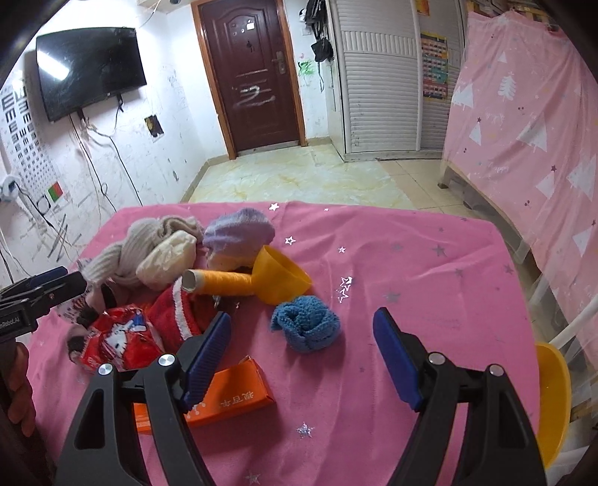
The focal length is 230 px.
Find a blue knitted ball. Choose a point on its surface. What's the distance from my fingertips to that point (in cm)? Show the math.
Where the fingertips would meet: at (302, 318), depth: about 12.9 cm
Blue knitted ball: at (307, 327), depth: about 11.8 cm
Forward = object depth - fingertip depth = 11.8 - 12.9 = -1.1 cm
Right of the fingertips: about 0.3 cm
Down from the fingertips: about 0.2 cm
Distance = sqrt(forward^2 + right^2 + down^2) = sqrt((-1.1)^2 + 0.3^2 + 0.2^2) = 1.2 cm
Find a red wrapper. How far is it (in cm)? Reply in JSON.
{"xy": [120, 340], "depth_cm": 9.7}
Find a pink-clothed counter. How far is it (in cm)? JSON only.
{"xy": [430, 262], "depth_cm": 16.5}
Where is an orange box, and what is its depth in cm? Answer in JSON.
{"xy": [232, 400], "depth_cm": 9.5}
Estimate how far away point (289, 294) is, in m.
0.141
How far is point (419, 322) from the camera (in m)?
0.134
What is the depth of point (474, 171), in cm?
111.3
